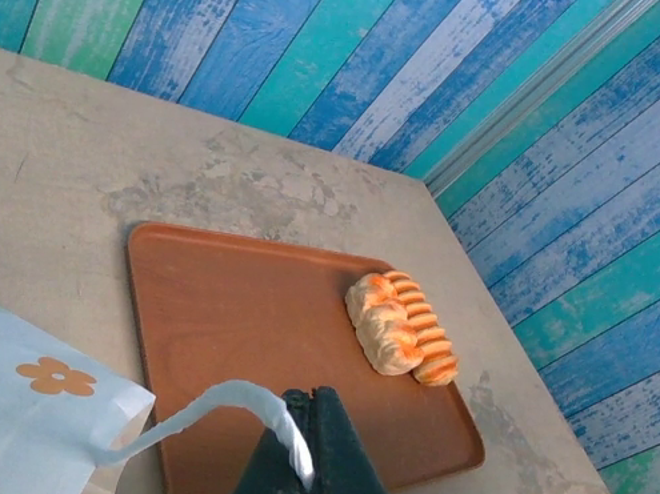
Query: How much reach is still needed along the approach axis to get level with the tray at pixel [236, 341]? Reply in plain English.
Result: The axial distance from the jaws to the tray at pixel [236, 341] is 29.8 cm.
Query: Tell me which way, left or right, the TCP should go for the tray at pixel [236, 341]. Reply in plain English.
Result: Relative to my fingers, the tray at pixel [236, 341] is on my left.
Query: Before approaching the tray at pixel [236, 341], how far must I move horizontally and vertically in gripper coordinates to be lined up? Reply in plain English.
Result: Aligning the claw with the tray at pixel [236, 341] in the tool frame takes 6.3 cm left and 22.1 cm down.
